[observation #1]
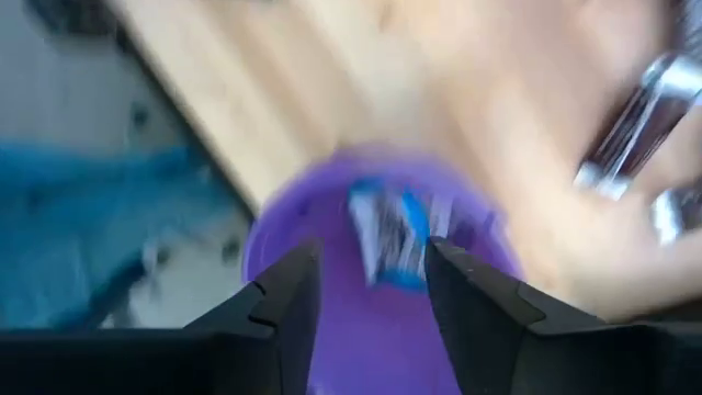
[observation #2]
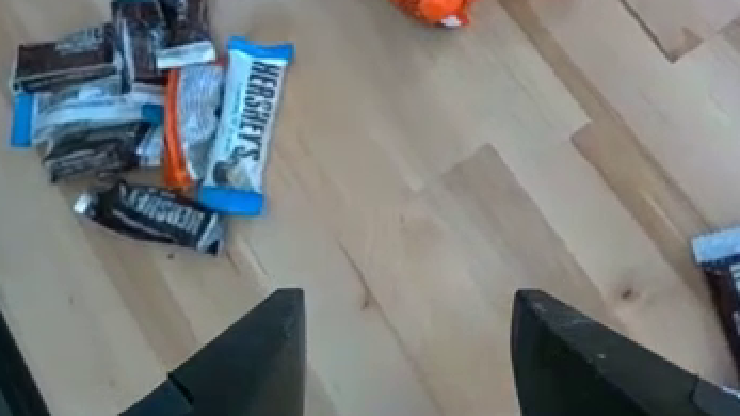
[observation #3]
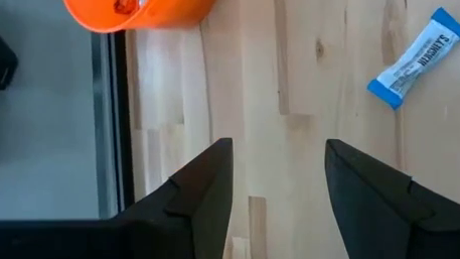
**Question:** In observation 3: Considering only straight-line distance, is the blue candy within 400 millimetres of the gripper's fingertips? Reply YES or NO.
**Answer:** YES.

